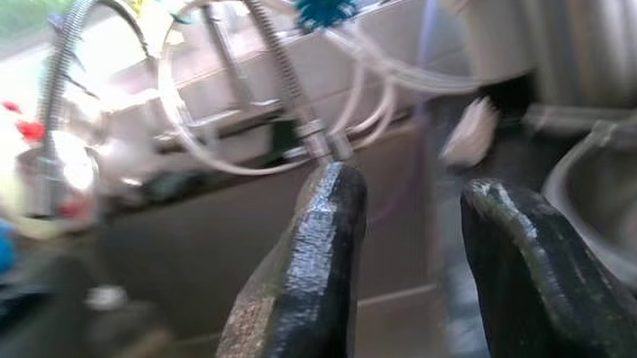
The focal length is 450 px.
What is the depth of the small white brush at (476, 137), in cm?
37.9
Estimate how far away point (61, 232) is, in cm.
65.1
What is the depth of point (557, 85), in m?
0.309
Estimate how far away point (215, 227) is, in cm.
58.7
